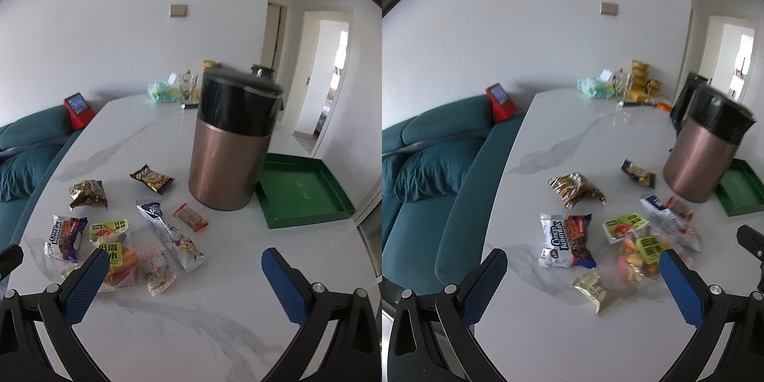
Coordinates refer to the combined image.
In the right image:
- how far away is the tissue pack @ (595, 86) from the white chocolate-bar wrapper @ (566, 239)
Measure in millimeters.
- 705 millimetres.
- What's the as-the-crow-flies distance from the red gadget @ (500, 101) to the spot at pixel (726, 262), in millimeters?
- 1058 millimetres.
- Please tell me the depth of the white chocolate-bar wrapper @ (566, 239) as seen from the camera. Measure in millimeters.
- 248 millimetres.
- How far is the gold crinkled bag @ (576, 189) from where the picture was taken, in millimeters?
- 300 millimetres.
